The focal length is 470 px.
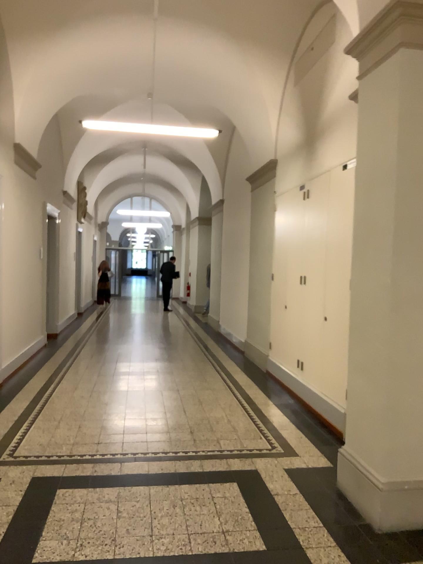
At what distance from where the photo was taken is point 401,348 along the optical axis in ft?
8.78

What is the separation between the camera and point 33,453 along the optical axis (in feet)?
11.9

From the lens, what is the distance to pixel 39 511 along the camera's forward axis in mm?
2836

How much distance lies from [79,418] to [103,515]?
69.5 inches

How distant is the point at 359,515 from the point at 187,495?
42.1 inches

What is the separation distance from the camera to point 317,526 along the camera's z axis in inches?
108

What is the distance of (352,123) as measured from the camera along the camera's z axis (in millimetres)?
4426

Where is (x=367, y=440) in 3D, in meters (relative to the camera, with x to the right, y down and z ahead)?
(0.98, 1.01, 2.99)

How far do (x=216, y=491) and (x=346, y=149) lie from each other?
3.20m

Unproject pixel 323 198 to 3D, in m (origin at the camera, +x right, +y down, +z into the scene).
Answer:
(1.16, -0.85, 4.91)

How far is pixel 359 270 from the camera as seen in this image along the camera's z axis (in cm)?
313

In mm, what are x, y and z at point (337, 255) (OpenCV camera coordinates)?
(1235, -245, 4695)

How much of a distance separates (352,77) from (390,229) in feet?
8.21

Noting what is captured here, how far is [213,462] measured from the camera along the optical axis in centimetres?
360

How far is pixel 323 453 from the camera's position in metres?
3.86

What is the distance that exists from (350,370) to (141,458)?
1.72 m

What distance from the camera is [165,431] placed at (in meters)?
4.21
